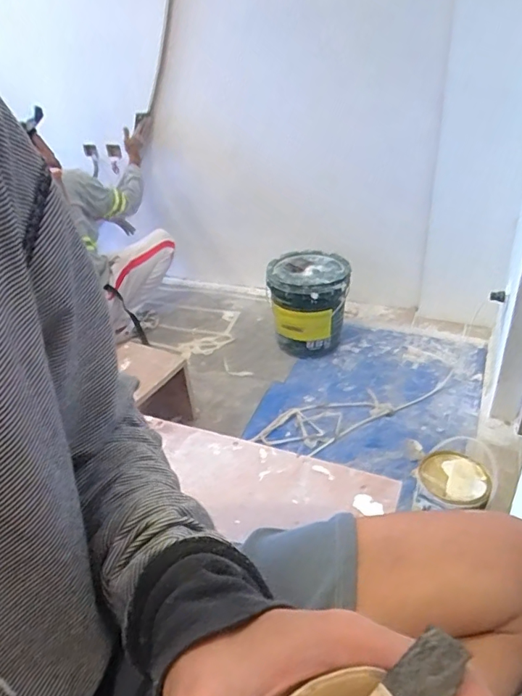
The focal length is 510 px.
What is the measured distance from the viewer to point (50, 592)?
10.64 inches

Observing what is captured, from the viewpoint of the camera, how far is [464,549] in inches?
16.41

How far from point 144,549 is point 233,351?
1.644 m

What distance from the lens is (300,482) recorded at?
0.662m

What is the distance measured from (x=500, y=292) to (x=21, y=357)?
1.595m

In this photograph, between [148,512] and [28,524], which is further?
[148,512]

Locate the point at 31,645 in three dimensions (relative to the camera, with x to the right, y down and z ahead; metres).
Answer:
(-0.123, 0.159, 0.271)

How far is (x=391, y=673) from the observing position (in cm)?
18.5

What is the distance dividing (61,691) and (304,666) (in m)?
0.166

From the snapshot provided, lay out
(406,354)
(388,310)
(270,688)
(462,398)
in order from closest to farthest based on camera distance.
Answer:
(270,688) → (462,398) → (406,354) → (388,310)

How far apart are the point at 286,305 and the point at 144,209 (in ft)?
2.766

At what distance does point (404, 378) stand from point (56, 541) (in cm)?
156.4

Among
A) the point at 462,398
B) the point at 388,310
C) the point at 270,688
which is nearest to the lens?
the point at 270,688

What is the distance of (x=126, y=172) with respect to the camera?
196.7 cm

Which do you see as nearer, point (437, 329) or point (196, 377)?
point (196, 377)

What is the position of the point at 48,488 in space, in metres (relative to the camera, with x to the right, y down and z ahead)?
(-0.111, 0.073, 0.264)

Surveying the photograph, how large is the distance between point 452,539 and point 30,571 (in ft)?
1.069

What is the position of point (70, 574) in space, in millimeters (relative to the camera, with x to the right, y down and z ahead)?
(-103, 122, 273)

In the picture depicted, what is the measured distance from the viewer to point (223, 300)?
2.233 meters

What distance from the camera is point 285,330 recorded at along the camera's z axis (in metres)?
1.753

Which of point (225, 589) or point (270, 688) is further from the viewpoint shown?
point (225, 589)

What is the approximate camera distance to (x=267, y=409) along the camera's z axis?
65.87 inches

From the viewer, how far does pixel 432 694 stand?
17.4 cm
